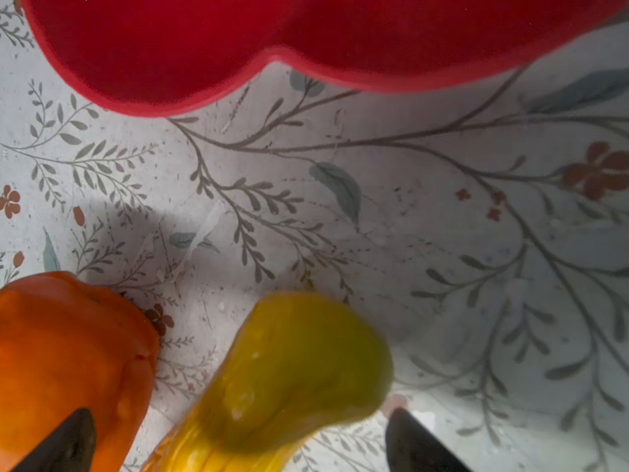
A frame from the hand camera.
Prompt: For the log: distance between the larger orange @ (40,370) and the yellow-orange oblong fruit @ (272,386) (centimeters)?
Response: 7.0 centimeters

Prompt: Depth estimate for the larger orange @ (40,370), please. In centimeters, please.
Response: 8.5 centimeters

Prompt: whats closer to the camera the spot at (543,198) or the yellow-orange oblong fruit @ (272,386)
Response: the yellow-orange oblong fruit @ (272,386)

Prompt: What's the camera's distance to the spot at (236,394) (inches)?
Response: 3.7 inches

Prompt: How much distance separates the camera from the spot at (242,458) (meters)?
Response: 0.096 meters

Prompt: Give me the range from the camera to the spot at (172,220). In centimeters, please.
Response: 13.7 centimeters

